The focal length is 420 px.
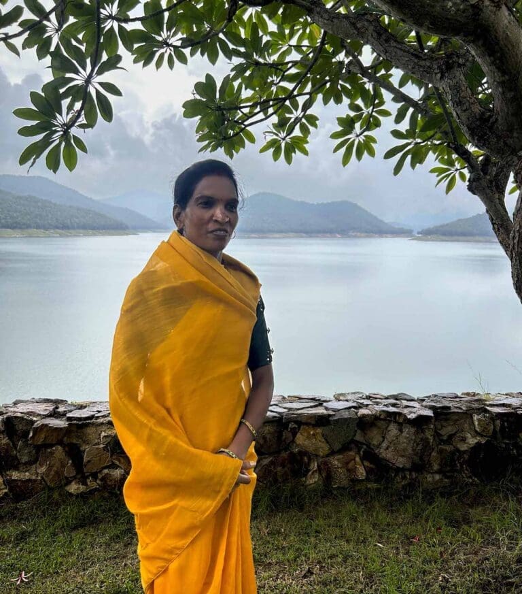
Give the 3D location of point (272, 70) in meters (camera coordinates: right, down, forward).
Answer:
(0.06, -1.11, 2.04)

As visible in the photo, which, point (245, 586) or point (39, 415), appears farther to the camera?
point (39, 415)

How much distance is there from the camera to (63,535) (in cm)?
229

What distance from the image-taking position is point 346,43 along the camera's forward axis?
1.70 m

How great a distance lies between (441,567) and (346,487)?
686 millimetres

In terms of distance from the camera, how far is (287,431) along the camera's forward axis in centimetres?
259

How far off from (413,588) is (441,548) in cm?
33

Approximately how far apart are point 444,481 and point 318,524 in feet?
2.82

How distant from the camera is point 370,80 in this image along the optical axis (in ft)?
5.65

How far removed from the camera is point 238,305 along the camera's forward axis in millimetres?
1246

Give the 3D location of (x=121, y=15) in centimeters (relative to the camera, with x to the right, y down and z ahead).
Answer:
(-50, -100, 148)

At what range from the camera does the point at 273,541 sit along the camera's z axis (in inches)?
87.5

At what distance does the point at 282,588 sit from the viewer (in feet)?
6.24

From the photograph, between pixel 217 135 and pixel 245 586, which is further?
pixel 217 135

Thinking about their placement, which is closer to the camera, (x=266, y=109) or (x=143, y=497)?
(x=143, y=497)

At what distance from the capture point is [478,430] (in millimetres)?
2598

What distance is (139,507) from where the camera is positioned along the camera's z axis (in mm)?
1170

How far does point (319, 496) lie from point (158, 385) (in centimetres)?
180

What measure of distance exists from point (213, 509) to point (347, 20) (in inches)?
58.2

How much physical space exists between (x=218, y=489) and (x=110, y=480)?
1.71 metres

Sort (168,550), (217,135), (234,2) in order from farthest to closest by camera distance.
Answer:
1. (217,135)
2. (234,2)
3. (168,550)

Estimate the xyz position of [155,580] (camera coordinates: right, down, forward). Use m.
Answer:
(-0.29, 0.79, 1.16)

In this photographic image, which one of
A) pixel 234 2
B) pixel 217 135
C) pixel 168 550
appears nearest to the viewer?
pixel 168 550
